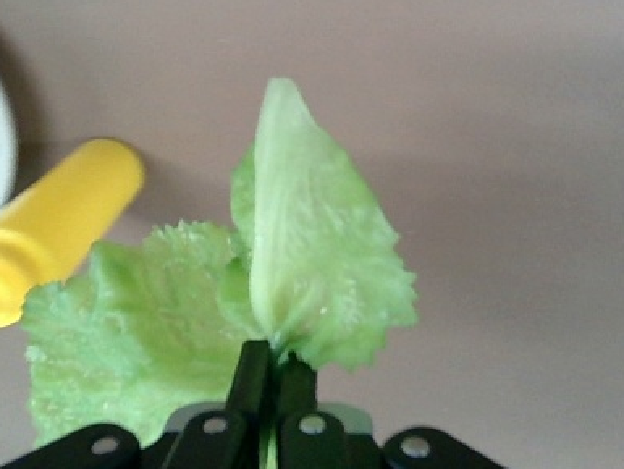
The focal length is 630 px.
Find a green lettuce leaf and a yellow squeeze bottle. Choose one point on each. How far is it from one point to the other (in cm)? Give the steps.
Green lettuce leaf: pixel (328, 282), depth ≈ 14.9 cm
Yellow squeeze bottle: pixel (46, 230), depth ≈ 30.4 cm
Offset in the image plane ≈ 13.7 cm
Depth offset = 30.4 - 14.9 = 15.5 cm
Straight-line distance = √(offset in the image plane² + depth offset²) = √(13.7² + 15.5²) = 20.7 cm
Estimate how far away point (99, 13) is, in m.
0.36
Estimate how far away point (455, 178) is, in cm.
38.9
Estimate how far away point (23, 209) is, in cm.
30.2
